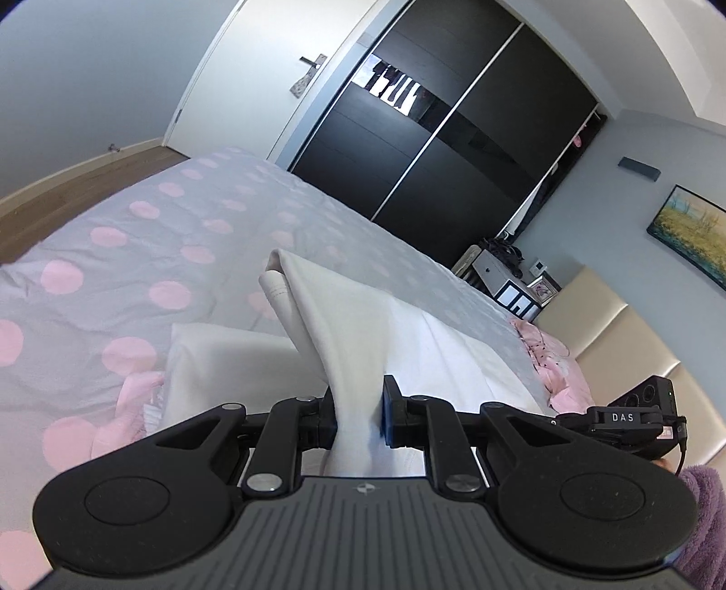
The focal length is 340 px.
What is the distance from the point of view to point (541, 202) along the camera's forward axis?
2.514 meters

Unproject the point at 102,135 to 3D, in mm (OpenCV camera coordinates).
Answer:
(-1399, -896, 1230)

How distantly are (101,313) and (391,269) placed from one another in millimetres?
960

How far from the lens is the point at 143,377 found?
1.151 feet

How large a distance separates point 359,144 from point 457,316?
5.155ft

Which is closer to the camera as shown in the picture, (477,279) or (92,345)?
(92,345)

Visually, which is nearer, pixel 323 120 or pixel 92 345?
pixel 92 345

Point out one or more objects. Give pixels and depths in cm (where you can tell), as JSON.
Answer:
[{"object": "beige headboard", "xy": [635, 345], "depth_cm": 129.0}, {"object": "pink garment", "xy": [554, 362], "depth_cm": 136.1}, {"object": "folded white garment", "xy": [344, 326]}, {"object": "purple fuzzy sleeve", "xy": [699, 494]}]

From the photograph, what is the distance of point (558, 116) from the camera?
6.800 ft

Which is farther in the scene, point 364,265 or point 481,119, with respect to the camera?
point 481,119

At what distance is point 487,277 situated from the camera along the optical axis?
2.168m

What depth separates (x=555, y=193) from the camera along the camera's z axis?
2.459 m

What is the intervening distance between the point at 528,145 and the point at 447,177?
733mm

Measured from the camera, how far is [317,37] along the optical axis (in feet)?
5.694

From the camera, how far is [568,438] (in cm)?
7.1

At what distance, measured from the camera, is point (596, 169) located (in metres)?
2.082

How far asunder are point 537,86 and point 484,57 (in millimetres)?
484

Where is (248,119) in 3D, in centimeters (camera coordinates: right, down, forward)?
(-81.6, -129.3, 202.2)
